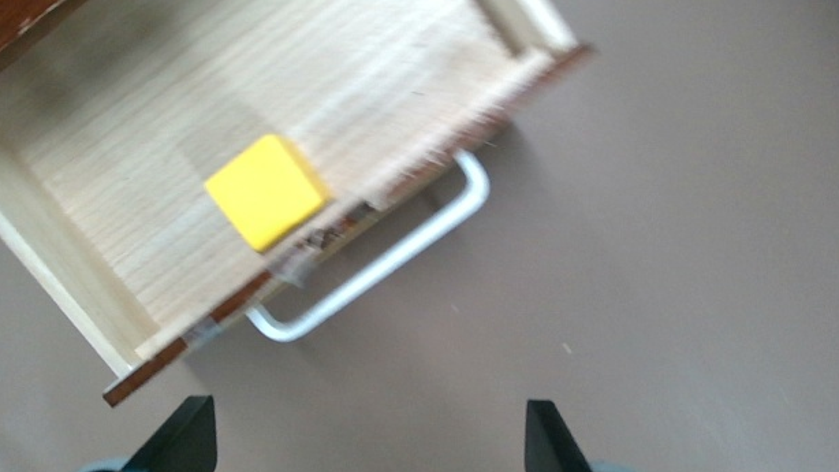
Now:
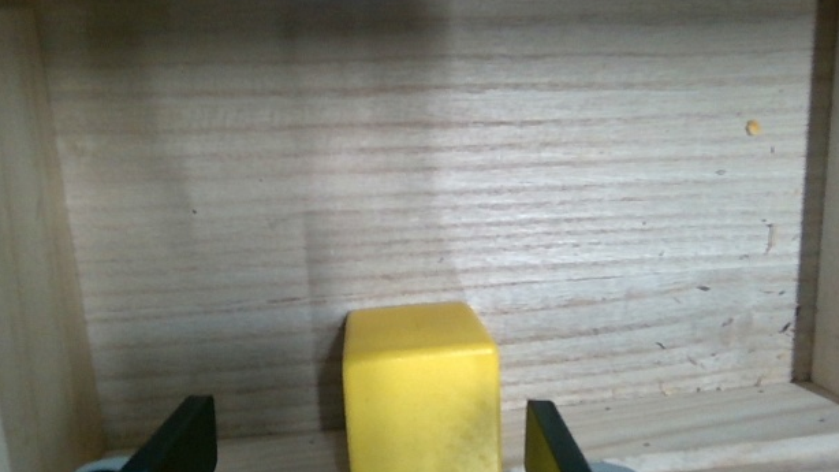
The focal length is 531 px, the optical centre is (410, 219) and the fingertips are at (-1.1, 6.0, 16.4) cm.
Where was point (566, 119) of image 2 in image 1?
[274, 8]
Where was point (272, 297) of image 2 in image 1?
[190, 198]
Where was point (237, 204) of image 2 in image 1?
[143, 161]
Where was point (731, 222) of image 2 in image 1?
out of view
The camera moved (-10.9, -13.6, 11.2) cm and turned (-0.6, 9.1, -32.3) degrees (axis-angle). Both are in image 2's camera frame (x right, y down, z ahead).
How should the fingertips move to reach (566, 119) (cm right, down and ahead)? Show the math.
Match in image 1: (274, 8)
Lens distortion: small
Corrected for the turn = (274, 8) rotated by (0.6, -9.1, 32.3) degrees = (328, -71)
Parallax in x = 328 - 566 = -238 px
Pixels from centre = 328 - 410 = -82 px
Depth = (focal length * move right - pixels from centre * move ahead) / parallax = (531 * (-10.9) - (-82) * 11.2) / (-238) = (-5787.9 - (-918.4)) / (-238) = -4869.5 / (-238) = 20.5 cm
Right of the camera = (x - centre x) * depth / focal length = (566 - 410) * 20.5 / 531 = 6.0 cm
Down from the camera = (y - centre y) * depth / focal length = (119 - 219) * 20.5 / 531 = -3.9 cm
From the fingertips = (right, down, depth) - fingertips = (6.0, -3.9, 20.5) - (-1.1, 6.0, 16.4) = (7.1, -9.9, 4.1) cm
Would closing now pinch that exact spot? no
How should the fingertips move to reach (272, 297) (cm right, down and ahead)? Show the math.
Match in image 1: (190, 198)
Lens distortion: small
Corrected for the turn = (190, 198) rotated by (0.6, -9.1, 32.3) degrees = (140, 43)
Parallax in y = 43 - 297 = -254 px
Pixels from centre = 43 - 219 = -176 px
Depth = (focal length * move down - pixels from centre * move ahead) / parallax = (531 * (-13.6) - (-176) * 11.2) / (-254) = (-7221.6 - (-1971.2)) / (-254) = -5250.4 / (-254) = 20.7 cm
Right of the camera = (x - centre x) * depth / focal length = (272 - 410) * 20.7 / 531 = -5.4 cm
Down from the camera = (y - centre y) * depth / focal length = (297 - 219) * 20.7 / 531 = 3.0 cm
From the fingertips = (right, down, depth) - fingertips = (-5.4, 3.0, 20.7) - (-1.1, 6.0, 16.4) = (-4.3, -3.0, 4.3) cm
Would closing now pinch that exact spot? no
